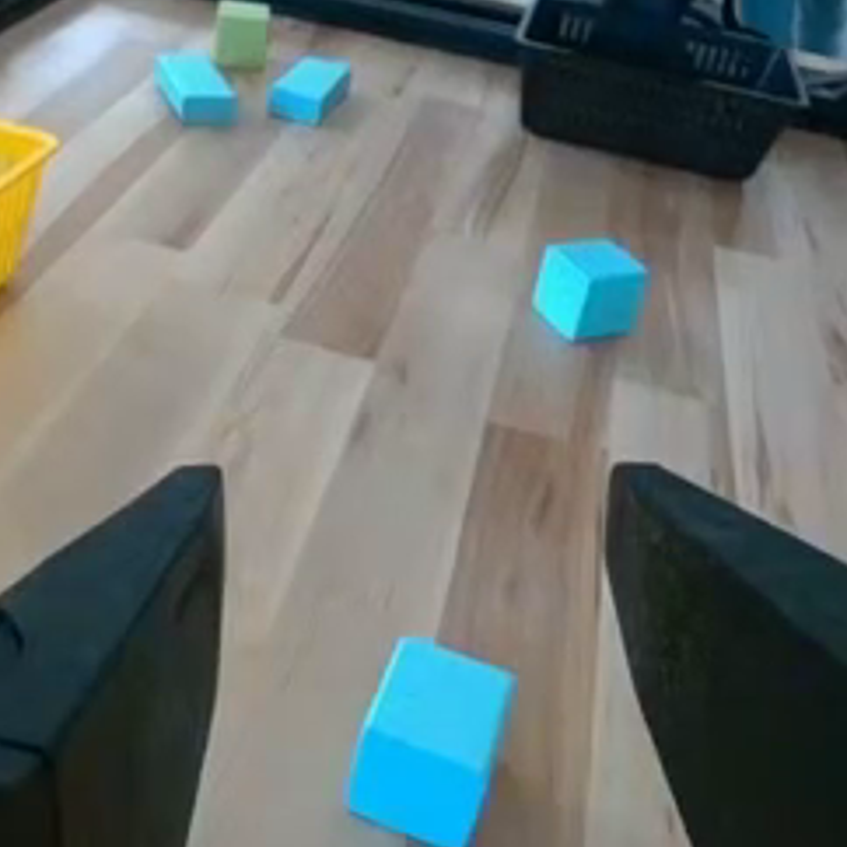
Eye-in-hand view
Edge to edge, the small teal cube at (435, 722) spans 2.8 cm.
The maximum extent of the small teal cube at (435, 722) is roughly 4.2 cm.
